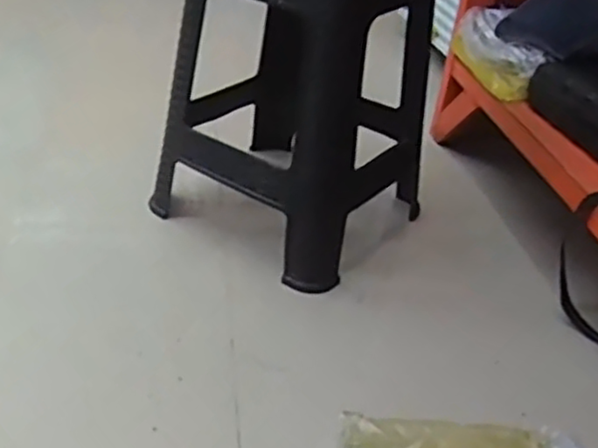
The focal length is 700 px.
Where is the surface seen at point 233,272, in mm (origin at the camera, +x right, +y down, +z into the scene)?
(-98, 72, 1054)

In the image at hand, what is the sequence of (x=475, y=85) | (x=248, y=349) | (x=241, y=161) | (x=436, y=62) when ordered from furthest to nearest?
(x=436, y=62), (x=475, y=85), (x=241, y=161), (x=248, y=349)

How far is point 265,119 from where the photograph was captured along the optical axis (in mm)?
1346

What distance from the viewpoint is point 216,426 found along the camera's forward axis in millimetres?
824

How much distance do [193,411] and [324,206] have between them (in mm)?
355

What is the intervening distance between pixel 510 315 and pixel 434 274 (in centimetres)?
13.0

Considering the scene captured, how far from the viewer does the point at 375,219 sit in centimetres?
123.8

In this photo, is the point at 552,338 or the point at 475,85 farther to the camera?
the point at 475,85

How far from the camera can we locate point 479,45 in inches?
52.65

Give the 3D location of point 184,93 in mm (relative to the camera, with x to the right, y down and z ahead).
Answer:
(-177, -203, 1066)

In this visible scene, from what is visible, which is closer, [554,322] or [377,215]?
[554,322]

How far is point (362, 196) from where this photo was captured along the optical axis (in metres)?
1.088

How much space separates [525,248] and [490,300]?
0.518 feet

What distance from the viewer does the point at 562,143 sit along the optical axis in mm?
1133

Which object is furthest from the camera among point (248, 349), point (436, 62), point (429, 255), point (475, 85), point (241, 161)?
point (436, 62)

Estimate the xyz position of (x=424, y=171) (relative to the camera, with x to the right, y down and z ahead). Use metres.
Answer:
(0.226, -0.095, 1.280)

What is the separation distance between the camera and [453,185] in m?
1.346

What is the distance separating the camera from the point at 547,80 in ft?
3.876

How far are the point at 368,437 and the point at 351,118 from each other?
51.6 centimetres

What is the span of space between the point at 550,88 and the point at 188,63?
1.947 ft

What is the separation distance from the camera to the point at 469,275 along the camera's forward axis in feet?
3.759

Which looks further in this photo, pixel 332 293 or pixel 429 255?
pixel 429 255

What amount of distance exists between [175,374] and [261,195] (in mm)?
297
